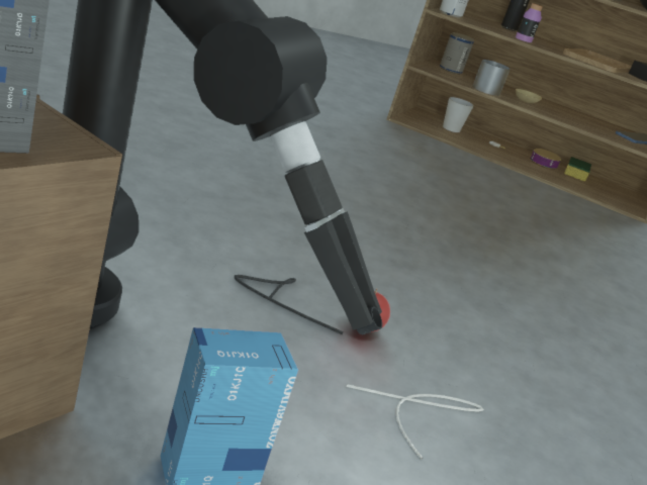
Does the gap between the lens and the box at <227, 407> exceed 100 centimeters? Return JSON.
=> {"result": false}
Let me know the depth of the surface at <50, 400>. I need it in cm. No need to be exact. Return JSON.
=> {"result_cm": 85}
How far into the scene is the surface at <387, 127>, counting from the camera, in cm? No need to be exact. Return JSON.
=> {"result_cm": 235}
